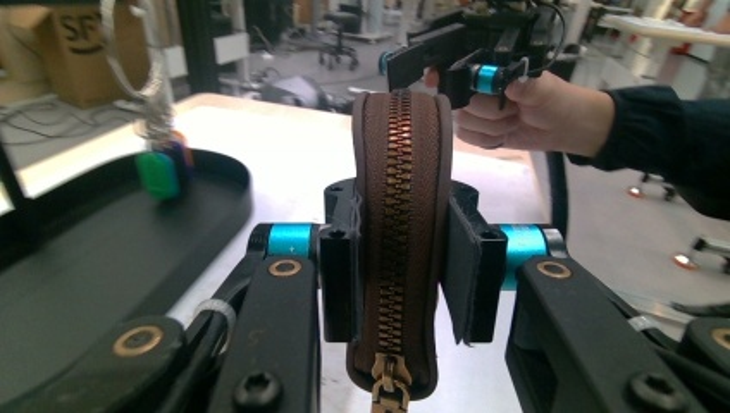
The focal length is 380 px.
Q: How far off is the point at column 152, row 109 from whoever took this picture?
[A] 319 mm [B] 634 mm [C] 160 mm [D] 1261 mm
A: A
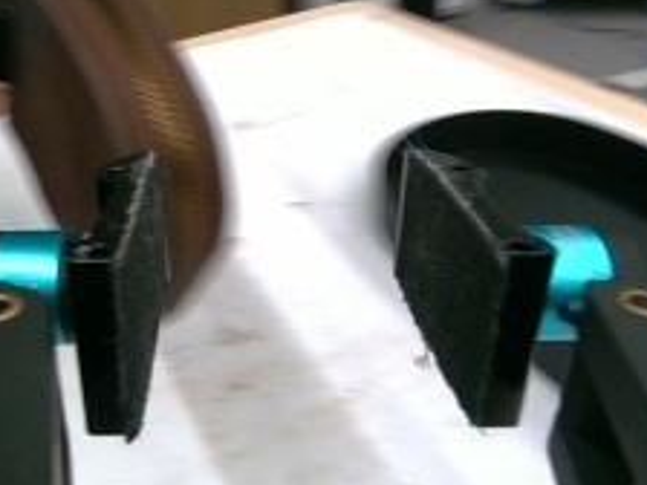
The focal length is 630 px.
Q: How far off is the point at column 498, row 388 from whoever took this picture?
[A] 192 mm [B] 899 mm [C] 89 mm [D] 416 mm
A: C
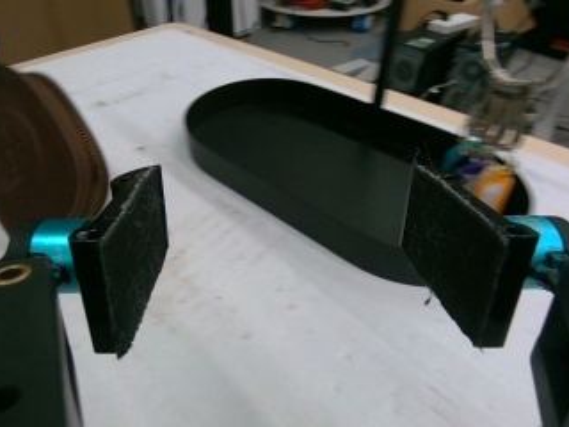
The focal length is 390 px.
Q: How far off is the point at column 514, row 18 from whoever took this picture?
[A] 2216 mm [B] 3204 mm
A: A
